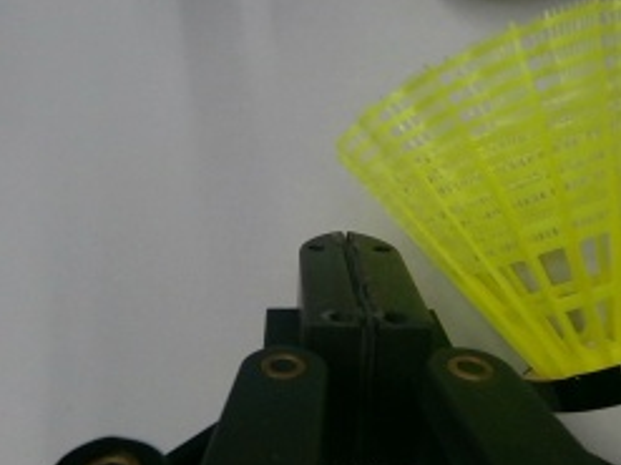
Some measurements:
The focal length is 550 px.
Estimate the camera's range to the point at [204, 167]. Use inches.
6.2
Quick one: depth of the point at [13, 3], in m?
0.201
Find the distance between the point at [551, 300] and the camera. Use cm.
8.8
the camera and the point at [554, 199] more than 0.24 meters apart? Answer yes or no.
No.
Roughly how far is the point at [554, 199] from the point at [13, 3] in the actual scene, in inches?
7.9
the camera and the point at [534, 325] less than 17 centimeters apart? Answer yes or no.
Yes.
